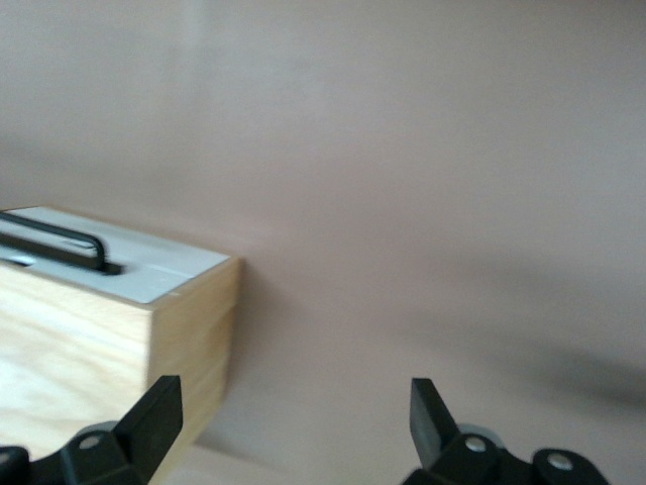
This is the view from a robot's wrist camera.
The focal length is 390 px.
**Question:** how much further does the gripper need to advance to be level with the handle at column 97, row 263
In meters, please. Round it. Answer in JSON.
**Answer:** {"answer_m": 0.25}

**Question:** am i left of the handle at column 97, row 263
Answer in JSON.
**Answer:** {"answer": false}

